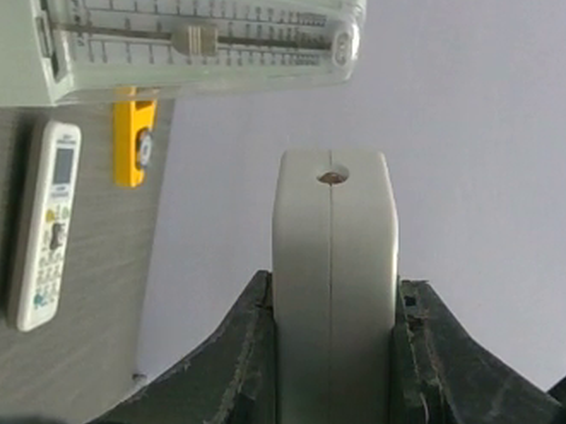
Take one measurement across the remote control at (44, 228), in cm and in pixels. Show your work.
Physical size ≈ 13.0 cm
Endpoints: (28, 330), (61, 124)
Apparent size = sqrt((61 - 28)^2 + (330 - 124)^2) = 209 px
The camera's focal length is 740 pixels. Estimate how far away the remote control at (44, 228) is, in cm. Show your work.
Distance from the camera = focal length * physical size / apparent size = 740 * 13.0 / 209 = 46.0 cm
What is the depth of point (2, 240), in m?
0.45
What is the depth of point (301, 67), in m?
0.34
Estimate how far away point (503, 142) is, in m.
0.87
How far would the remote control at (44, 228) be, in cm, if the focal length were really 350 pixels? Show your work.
Distance from the camera = focal length * physical size / apparent size = 350 * 13.0 / 209 = 21.8 cm
